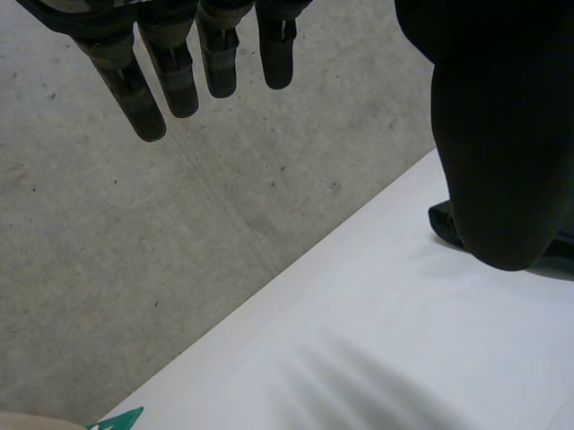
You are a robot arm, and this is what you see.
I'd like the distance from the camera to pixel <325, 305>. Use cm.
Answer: 45.0 centimetres.
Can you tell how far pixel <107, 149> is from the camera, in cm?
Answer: 61.0 centimetres.
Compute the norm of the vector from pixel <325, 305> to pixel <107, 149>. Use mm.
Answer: 459 millimetres.
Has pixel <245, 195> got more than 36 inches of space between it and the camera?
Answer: No.
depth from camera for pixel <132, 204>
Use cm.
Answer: 62.1 centimetres.
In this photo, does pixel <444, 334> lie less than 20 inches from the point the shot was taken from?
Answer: Yes.
